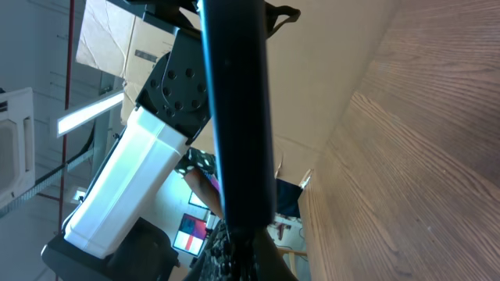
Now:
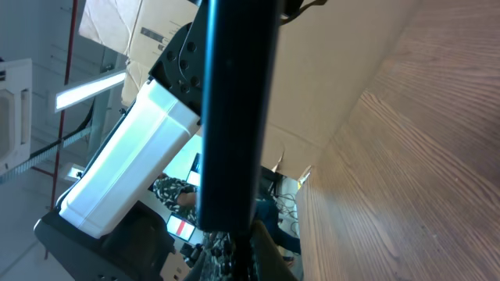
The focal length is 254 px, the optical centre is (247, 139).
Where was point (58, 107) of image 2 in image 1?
[60, 132]
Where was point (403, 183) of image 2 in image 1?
[397, 179]
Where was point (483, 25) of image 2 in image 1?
[456, 23]
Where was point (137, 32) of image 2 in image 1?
[132, 55]
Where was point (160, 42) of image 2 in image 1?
[154, 62]
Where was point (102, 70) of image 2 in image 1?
[101, 92]
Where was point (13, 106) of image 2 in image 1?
[16, 135]
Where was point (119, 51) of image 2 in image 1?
[116, 74]
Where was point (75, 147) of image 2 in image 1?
[79, 170]
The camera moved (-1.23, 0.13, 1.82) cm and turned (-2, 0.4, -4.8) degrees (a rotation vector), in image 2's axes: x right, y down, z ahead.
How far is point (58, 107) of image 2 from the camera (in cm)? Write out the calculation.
In image 1: (60, 132)
Lens distortion: small
Without the rotation = (60, 132) rotated by (2, -0.4, 4.8) degrees = (58, 107)
Disparity in x = 58 - 58 = 0 px, too small to triangulate
Estimated depth ≈ 248.5 cm
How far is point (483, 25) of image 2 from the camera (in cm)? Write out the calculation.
In image 1: (456, 23)
Lens distortion: small
Without the rotation = (456, 23) rotated by (2, -0.4, 4.8) degrees = (466, 31)
Disparity in x = 466 - 483 = -17 px
Pixels from centre = 466 - 247 = 219 px
Depth = (focal length · move right - pixels from centre · move ahead) / disparity = (254 · (-1.23) - 219 · 1.82) / (-17) = (-312.42 - 398.58) / (-17) = -711 / (-17) = 41.8 cm
